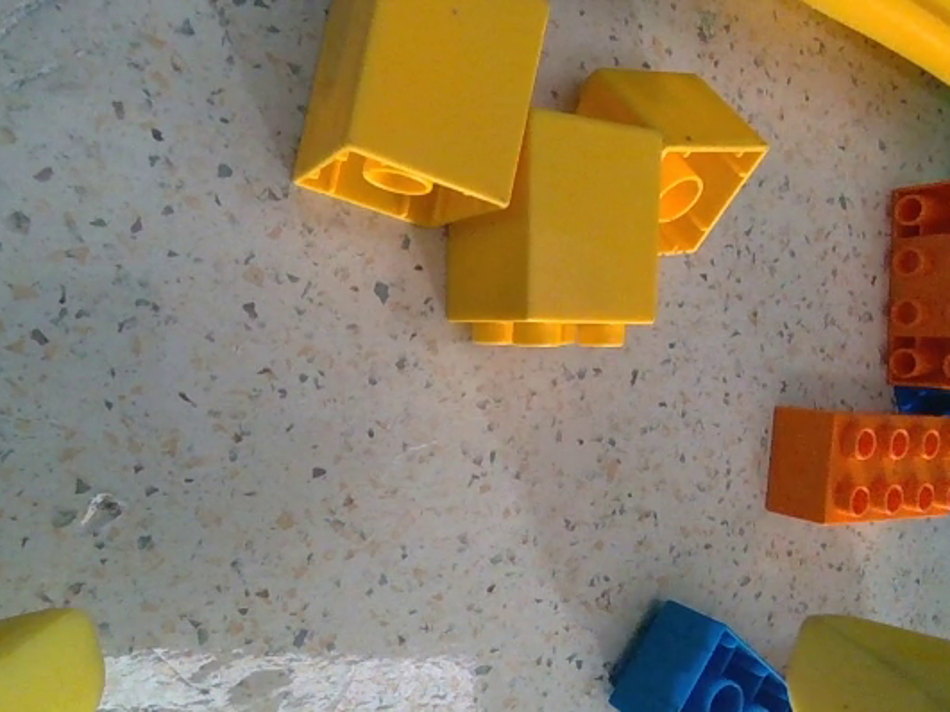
Would someone who claims the yellow bin at pixel (936, 13) lies right of the image centre be mistaken?
No.

Would the yellow bin at pixel (936, 13) get closer to the centre if the camera's view shifted right?
Yes.

